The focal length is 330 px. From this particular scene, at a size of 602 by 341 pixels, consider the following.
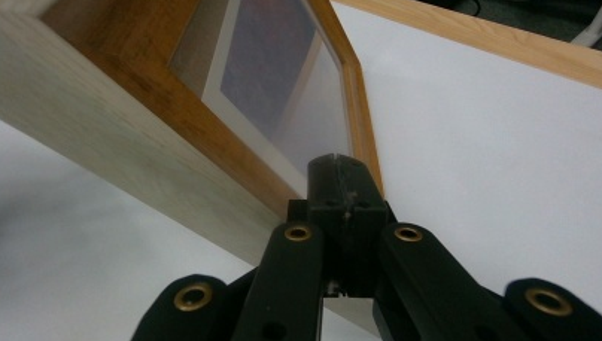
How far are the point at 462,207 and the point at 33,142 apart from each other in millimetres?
399

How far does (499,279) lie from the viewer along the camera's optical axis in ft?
0.634

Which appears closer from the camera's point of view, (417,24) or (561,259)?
(561,259)

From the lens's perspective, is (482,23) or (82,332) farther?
(482,23)

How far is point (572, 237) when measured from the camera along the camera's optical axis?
0.669 ft

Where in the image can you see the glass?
[277, 72]

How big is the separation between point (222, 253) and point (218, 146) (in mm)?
158

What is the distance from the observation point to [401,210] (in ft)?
0.757

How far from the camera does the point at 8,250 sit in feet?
0.810

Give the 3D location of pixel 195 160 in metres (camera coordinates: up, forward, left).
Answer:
(0.003, 0.081, 0.026)

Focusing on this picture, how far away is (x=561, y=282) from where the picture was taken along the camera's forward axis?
189 mm

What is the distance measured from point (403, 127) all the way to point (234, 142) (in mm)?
220

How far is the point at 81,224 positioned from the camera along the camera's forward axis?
0.255 metres

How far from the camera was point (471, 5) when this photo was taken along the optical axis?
5.224ft

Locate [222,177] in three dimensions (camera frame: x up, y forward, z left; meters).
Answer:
(-0.002, 0.086, 0.021)

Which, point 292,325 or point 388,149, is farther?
point 388,149

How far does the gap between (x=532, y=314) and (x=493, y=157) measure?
23.0cm

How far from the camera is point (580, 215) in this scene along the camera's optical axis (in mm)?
213
